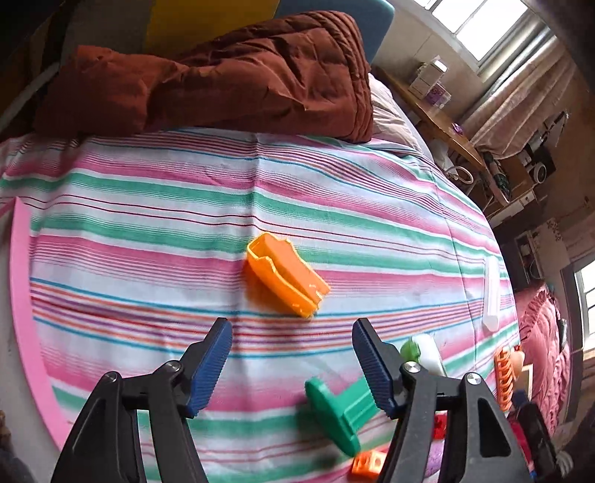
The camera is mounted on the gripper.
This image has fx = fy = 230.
How wide should I open the fingers to get around the orange plastic scoop at (286, 277)?
Options: 3.3 centimetres | 5.3 centimetres | 8.4 centimetres
3.3 centimetres
Find the distance between the striped bedspread at (148, 207) and the camera.
Options: 32.1 centimetres | 15.6 centimetres
15.6 centimetres
distance camera the orange plastic scoop at (286, 277)
Options: 3.7 centimetres | 15.9 centimetres | 6.0 centimetres | 9.7 centimetres
15.9 centimetres
Checking: how far is the striped bedspread at (148, 207) from the brown quilt at (231, 74)?
Options: 3.3 centimetres | 15.7 centimetres | 7.3 centimetres
15.7 centimetres
